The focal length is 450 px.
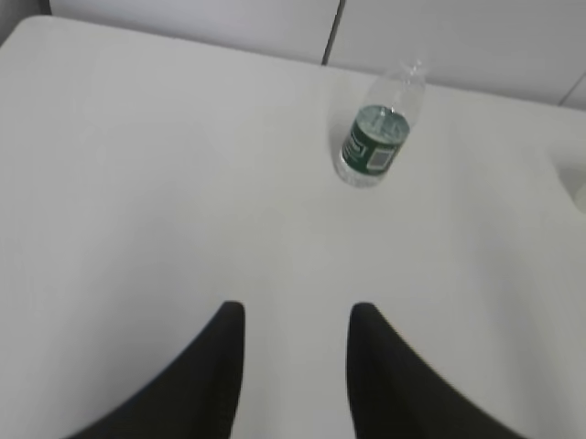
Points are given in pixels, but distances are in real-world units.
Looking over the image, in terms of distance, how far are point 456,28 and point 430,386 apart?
2.135 ft

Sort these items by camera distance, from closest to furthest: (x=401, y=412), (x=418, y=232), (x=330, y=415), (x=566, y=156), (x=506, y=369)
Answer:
1. (x=401, y=412)
2. (x=330, y=415)
3. (x=506, y=369)
4. (x=418, y=232)
5. (x=566, y=156)

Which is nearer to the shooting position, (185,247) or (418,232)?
(185,247)

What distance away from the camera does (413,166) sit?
0.55 metres

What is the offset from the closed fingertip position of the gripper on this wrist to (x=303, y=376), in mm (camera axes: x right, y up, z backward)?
(6, -107, -242)

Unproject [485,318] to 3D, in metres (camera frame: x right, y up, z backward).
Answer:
(0.183, -0.110, -0.432)

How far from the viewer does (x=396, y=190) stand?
52.0cm

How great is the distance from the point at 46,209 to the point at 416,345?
0.35 meters

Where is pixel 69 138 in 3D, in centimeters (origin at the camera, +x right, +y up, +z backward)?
(-23.2, 6.8, -47.1)

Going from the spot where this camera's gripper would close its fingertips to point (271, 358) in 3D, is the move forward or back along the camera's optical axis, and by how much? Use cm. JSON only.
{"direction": "forward", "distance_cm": 24.6}

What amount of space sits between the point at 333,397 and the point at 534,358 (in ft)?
0.65

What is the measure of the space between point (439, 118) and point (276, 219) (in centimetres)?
31.2

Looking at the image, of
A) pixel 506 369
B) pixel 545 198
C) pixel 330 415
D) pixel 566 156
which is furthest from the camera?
pixel 566 156

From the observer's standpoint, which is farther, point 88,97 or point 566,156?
point 566,156

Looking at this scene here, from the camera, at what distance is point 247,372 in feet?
1.17

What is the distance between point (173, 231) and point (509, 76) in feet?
1.87

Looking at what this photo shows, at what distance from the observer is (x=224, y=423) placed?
9.2cm

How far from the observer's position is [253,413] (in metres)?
0.34

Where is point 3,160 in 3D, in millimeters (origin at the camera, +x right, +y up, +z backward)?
(-278, 42, -437)

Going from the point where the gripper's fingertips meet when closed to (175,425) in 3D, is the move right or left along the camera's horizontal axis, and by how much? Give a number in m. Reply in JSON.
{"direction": "left", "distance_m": 0.020}

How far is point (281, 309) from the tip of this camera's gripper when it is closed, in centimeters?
28.2

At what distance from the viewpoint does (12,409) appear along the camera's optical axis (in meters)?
0.31

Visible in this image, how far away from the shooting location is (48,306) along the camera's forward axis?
1.172ft

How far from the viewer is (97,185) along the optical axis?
0.44m

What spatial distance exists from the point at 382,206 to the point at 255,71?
0.866ft

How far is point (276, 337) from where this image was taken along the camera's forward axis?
37.8 centimetres
